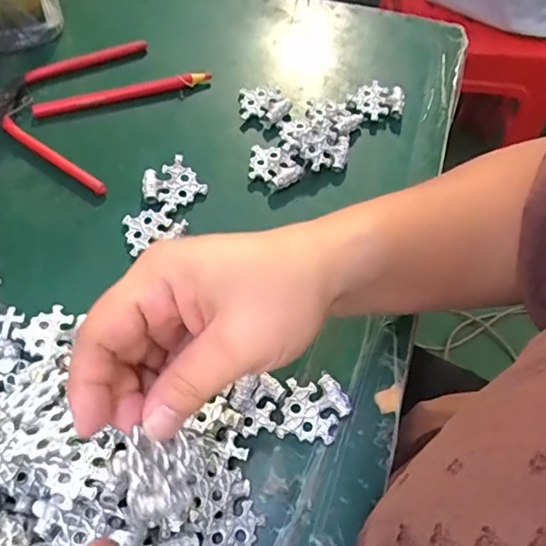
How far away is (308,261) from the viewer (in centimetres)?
21.1

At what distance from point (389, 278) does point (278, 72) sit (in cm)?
25.9

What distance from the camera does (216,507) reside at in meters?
0.263

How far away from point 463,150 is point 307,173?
3.075 ft

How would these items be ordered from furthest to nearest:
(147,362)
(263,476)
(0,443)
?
(263,476)
(0,443)
(147,362)

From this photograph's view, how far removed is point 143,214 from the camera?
36.0 centimetres

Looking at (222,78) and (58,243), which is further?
(222,78)

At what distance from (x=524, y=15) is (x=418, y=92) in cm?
51.5

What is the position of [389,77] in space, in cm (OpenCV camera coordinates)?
(9.5, -16.0, 43.2)

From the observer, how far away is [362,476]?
290 millimetres

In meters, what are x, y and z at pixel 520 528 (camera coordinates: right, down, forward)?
(0.082, 0.085, 0.173)

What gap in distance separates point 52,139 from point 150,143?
0.079 m

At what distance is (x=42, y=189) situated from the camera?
376 mm

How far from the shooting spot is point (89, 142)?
0.398 m

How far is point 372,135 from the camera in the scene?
40.7cm

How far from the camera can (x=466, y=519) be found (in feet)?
0.617

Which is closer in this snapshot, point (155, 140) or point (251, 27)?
point (155, 140)

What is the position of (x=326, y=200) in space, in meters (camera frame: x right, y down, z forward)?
(0.038, -0.052, 0.377)

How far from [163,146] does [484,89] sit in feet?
2.202

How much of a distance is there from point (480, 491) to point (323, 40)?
1.261ft

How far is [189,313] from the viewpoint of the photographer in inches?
7.96

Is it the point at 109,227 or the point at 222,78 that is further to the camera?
the point at 222,78

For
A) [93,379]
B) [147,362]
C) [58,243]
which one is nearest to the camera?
[93,379]
